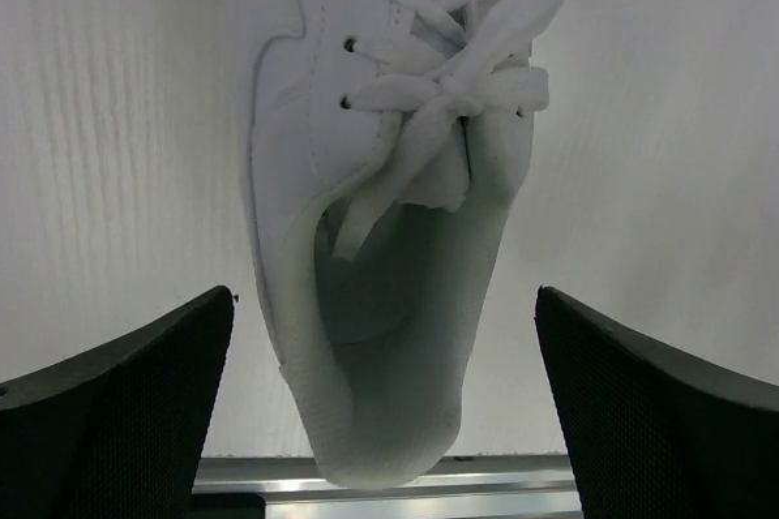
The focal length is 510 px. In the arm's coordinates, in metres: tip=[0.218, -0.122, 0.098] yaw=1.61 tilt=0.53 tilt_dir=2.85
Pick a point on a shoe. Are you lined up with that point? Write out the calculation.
Shoe: at (390, 91)
Where the gripper would land: (347, 211)
Gap right in the picture ≈ -0.001 m
Gap up in the picture ≈ 0.061 m
Picture right, in the arm's axes = (cos(yaw), sin(yaw)) = (cos(1.61), sin(1.61)) = (-0.039, 0.999)
Picture up, in the arm's axes = (-sin(yaw), cos(yaw)) = (-0.999, -0.039)
Move = gap right × picture right + gap up × picture up = -0.001 × (-0.039, 0.999) + 0.061 × (-0.999, -0.039) = (-0.061, -0.003) m
New position = tip + move = (0.218, -0.122) + (-0.061, -0.003) = (0.157, -0.125) m
Length of the move = √((-0.061)² + (-0.003)²) = 0.061 m
Lined up (within 0.02 m)? 0.061 ≥ 0.02, so no
